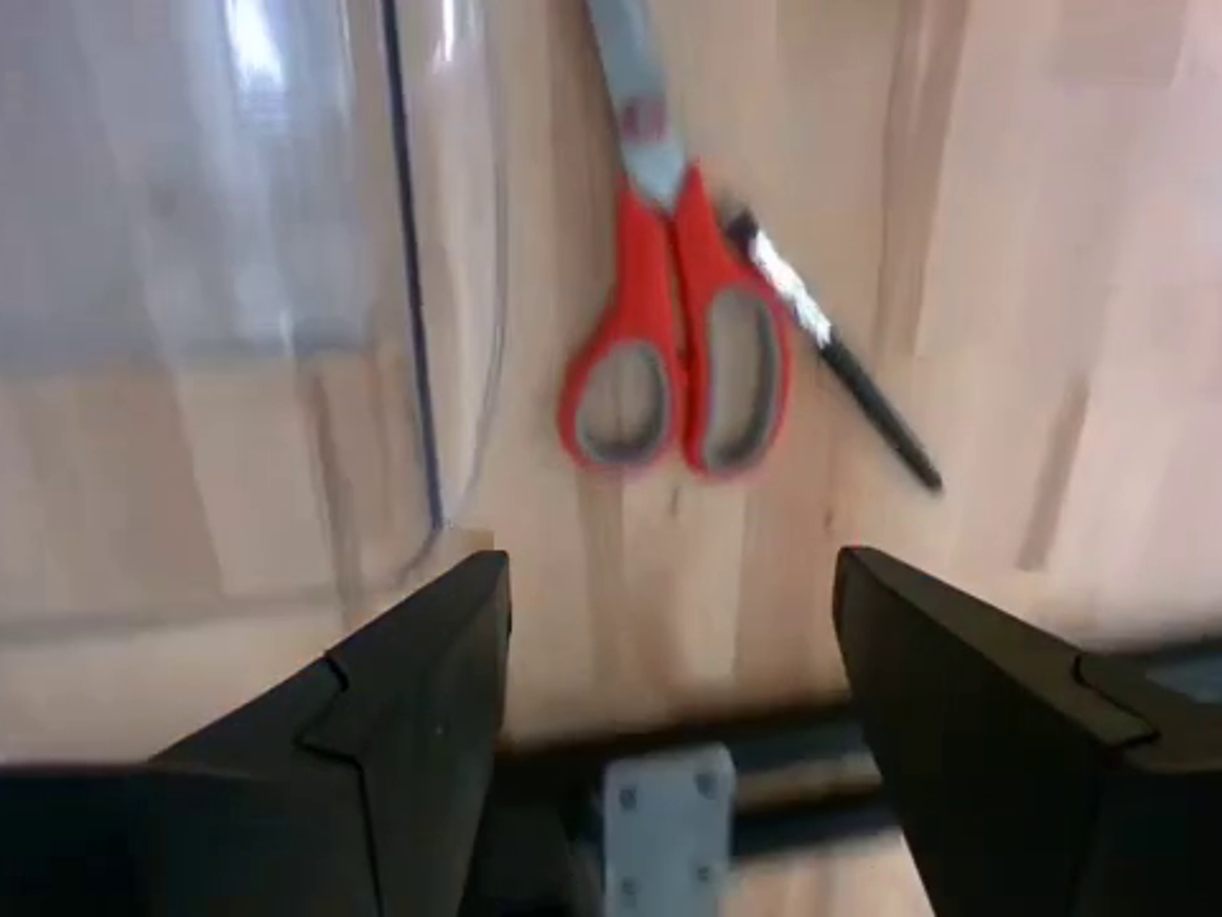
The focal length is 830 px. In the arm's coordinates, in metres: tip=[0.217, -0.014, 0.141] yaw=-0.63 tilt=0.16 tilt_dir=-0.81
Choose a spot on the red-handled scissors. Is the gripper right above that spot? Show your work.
Red-handled scissors: pixel (668, 317)
Spot straight below the gripper: (566, 325)
Offset right in the image: about 0.030 m
Offset up in the image: about 0.003 m
Image right, in the arm's axes = (cos(yaw), sin(yaw)) = (cos(-0.63), sin(-0.63)) = (0.808, -0.589)
Image up, in the arm's axes = (-sin(yaw), cos(yaw)) = (0.589, 0.808)
Move = offset right * image right + offset up * image up = 0.030 * (0.808, -0.589) + 0.003 * (0.589, 0.808) = (0.026, -0.015) m
Target = tip + move = (0.217, -0.014) + (0.026, -0.015) = (0.243, -0.029) m
Distance to move = sqrt(0.026^2 + (-0.015)^2) = 0.030 m
Lined up (within 0.02 m)? 0.030 >= 0.02, so no
